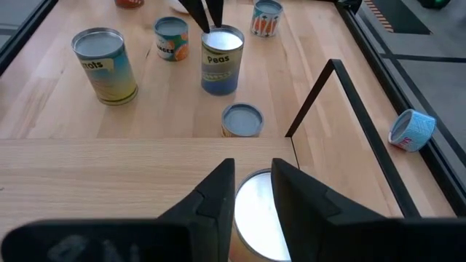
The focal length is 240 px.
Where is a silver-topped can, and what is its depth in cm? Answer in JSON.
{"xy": [267, 12], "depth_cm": 51.5}
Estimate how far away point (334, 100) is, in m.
0.447
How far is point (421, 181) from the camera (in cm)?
36.3
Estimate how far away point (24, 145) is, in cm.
28.3
